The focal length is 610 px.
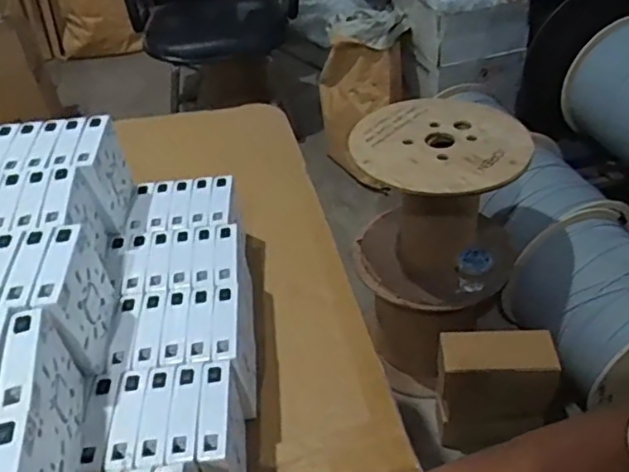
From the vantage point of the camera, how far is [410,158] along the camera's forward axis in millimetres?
1109

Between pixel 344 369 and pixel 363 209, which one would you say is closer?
pixel 344 369

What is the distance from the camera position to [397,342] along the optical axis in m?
1.350

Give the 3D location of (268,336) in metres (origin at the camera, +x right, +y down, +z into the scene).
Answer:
(-0.045, 0.099, 0.610)

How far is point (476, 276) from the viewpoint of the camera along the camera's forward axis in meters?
1.212

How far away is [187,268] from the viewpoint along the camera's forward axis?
579 mm

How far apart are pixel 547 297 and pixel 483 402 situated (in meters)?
0.375

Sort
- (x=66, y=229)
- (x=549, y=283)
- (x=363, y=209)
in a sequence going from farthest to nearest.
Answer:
(x=363, y=209) → (x=549, y=283) → (x=66, y=229)

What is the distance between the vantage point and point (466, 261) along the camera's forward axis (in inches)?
46.85

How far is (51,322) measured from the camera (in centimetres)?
44.1

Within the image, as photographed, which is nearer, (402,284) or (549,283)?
(402,284)

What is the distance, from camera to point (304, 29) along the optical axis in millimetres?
2796

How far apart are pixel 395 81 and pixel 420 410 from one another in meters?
0.999

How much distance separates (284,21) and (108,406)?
1.776m

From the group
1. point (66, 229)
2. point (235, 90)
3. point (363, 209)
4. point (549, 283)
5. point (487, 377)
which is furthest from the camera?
point (235, 90)

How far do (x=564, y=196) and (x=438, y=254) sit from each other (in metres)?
0.367

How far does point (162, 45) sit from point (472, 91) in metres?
0.985

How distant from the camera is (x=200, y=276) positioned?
569 millimetres

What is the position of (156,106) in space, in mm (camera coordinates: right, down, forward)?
(-546, -448, 2159)

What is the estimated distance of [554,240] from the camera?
1310mm

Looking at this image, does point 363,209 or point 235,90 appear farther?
point 235,90

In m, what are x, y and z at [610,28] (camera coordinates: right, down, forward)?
(0.772, -0.542, 1.565)

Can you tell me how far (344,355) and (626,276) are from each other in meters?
0.835
